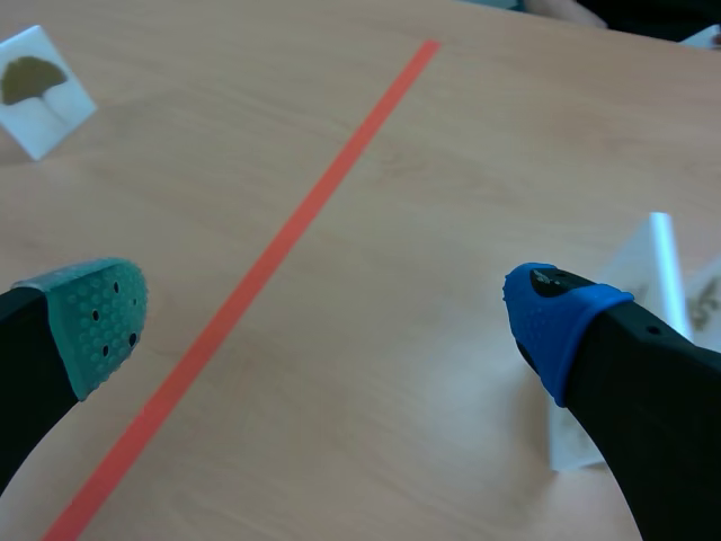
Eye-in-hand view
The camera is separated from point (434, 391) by 0.32 metres.
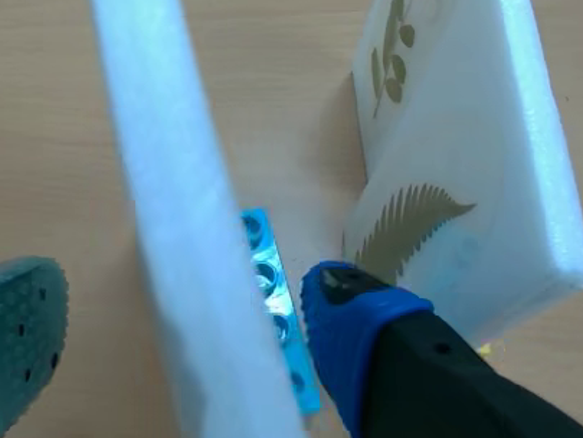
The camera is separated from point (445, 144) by 0.12 metres.
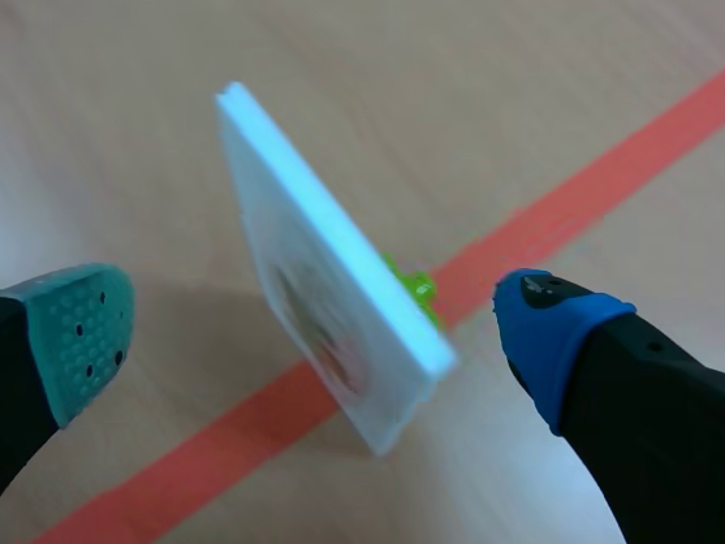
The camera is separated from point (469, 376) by 0.18 metres.
